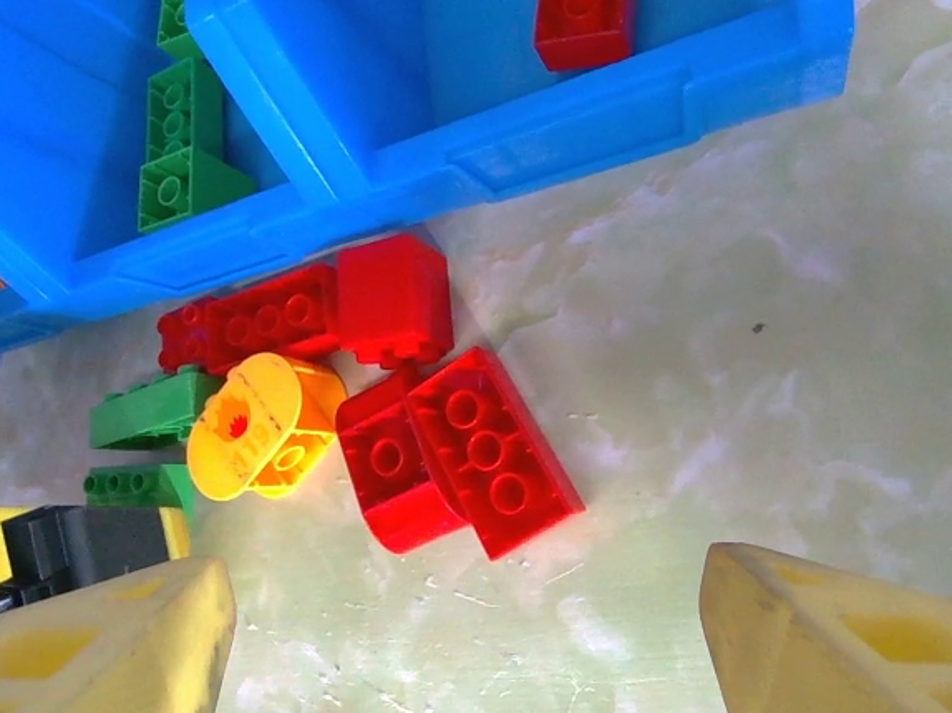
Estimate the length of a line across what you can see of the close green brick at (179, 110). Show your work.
Real size: about 3.8 cm
Opposite edges: (148, 110), (223, 110)
Size in the image = 223 - 148 = 75 px
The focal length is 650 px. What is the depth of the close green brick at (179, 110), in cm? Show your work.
Depth = focal length * real size / size in the image = 650 * 3.8 / 75 = 32.9 cm
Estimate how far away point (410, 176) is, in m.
0.21
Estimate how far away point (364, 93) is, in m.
0.22
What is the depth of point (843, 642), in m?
0.06
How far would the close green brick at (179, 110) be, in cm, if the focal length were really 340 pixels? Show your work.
Depth = focal length * real size / size in the image = 340 * 3.8 / 75 = 17.2 cm
